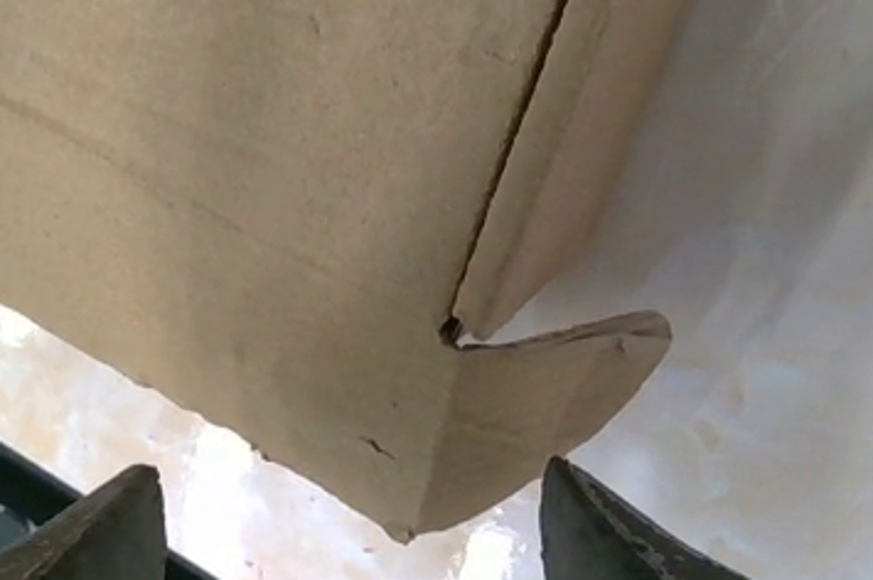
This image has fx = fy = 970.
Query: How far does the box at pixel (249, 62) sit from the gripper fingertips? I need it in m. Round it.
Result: 0.06
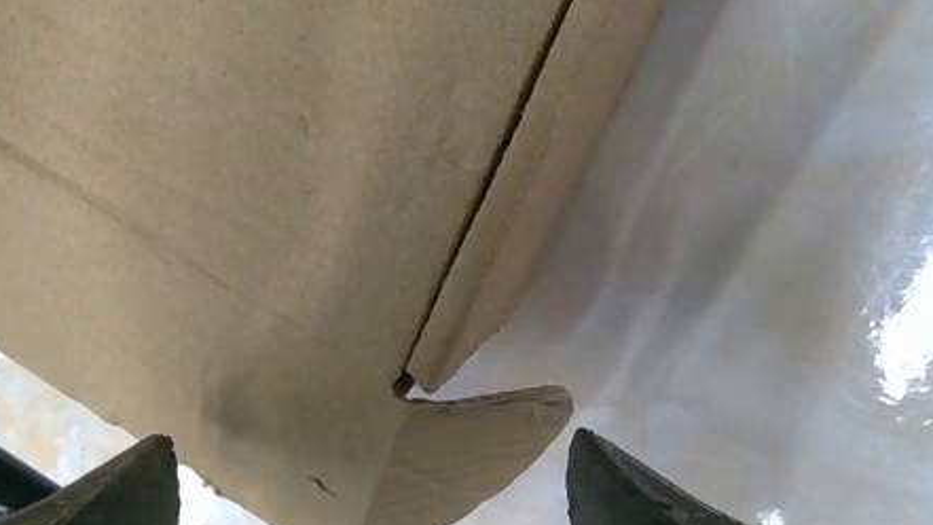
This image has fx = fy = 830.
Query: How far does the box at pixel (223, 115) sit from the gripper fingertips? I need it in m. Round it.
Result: 0.06
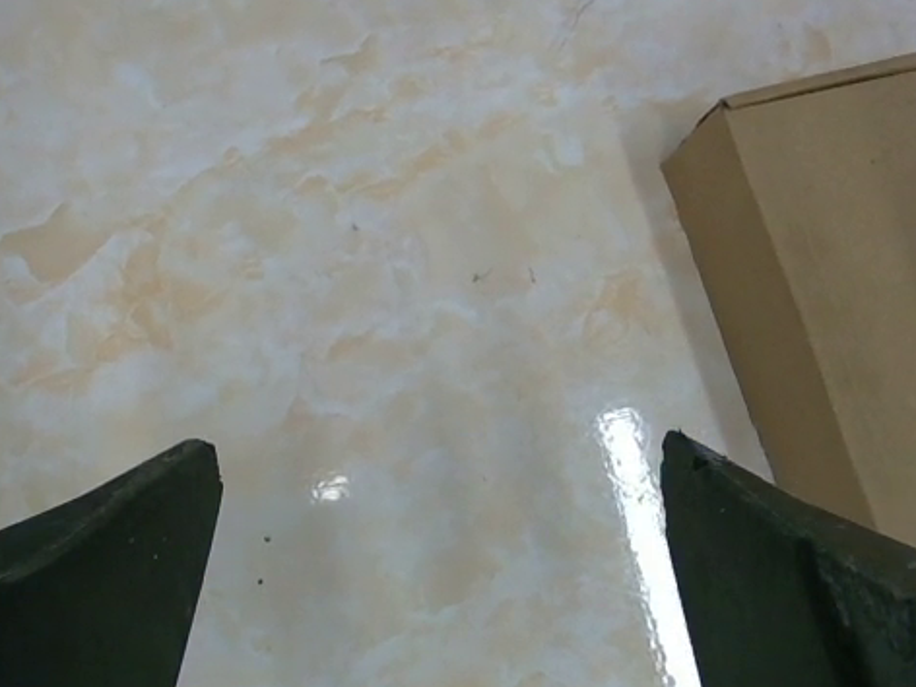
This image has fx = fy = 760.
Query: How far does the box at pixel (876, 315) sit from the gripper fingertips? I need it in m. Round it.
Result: 0.21
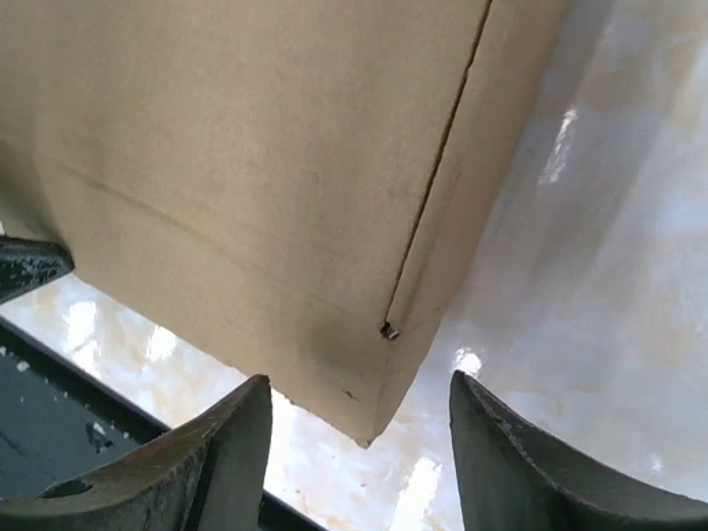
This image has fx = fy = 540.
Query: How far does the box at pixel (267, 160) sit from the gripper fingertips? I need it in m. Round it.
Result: 0.06
